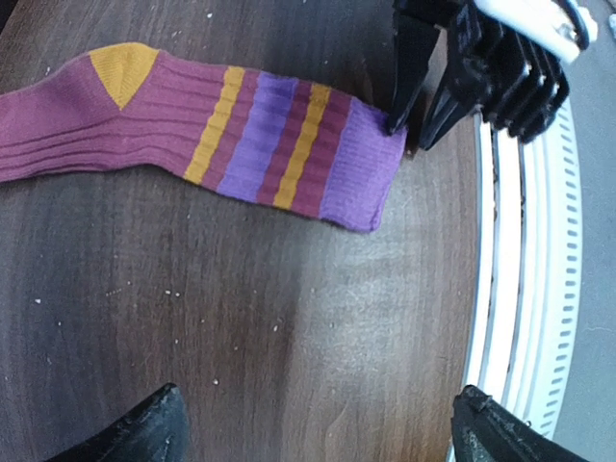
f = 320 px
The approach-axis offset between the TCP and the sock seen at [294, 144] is 5 inches.
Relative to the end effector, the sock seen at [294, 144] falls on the left.
